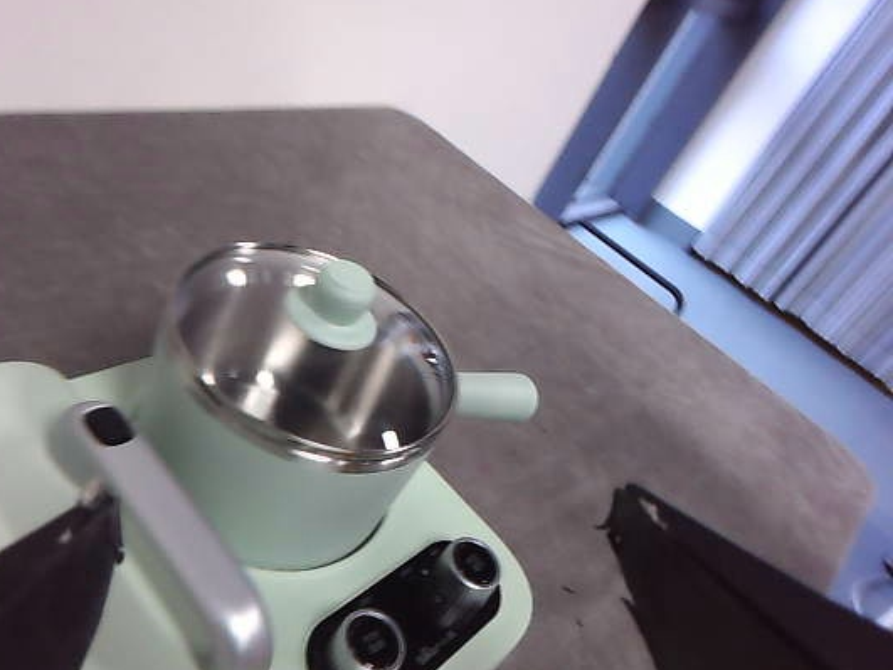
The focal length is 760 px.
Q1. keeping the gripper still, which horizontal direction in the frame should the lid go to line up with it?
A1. Right

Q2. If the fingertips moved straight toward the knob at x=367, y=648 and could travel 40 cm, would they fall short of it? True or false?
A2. False

